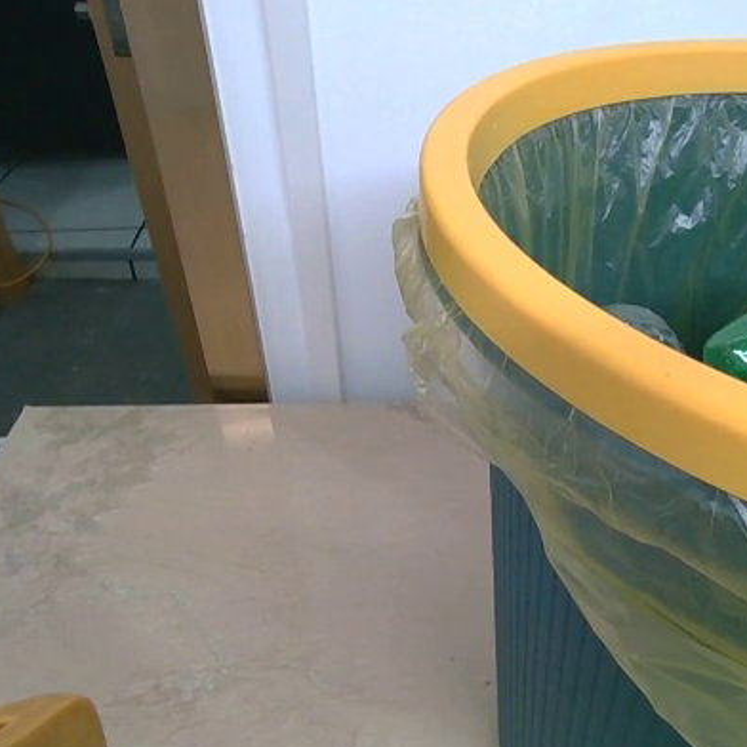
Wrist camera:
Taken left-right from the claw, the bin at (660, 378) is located 3 centimeters right.
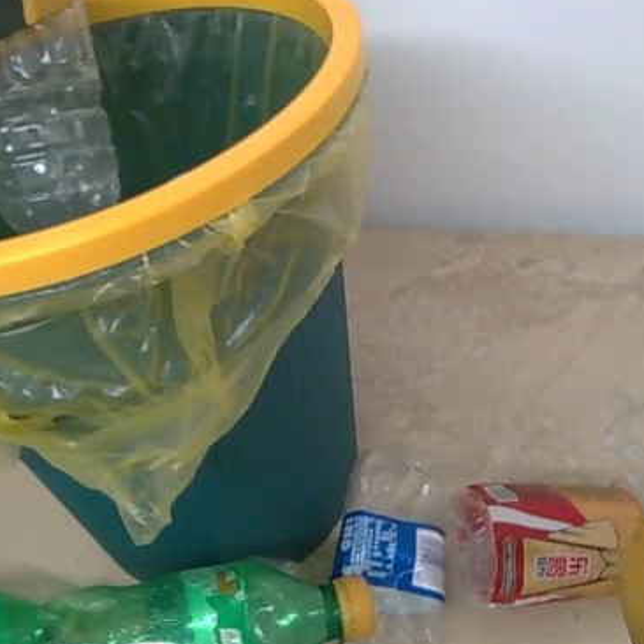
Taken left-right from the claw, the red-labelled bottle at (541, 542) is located 14 centimeters right.
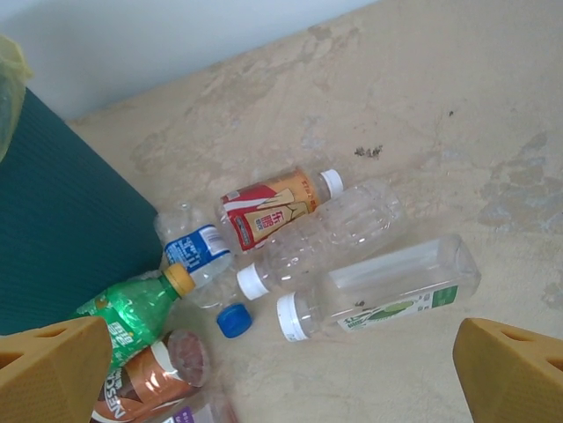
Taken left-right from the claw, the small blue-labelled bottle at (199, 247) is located 9 centimeters left.
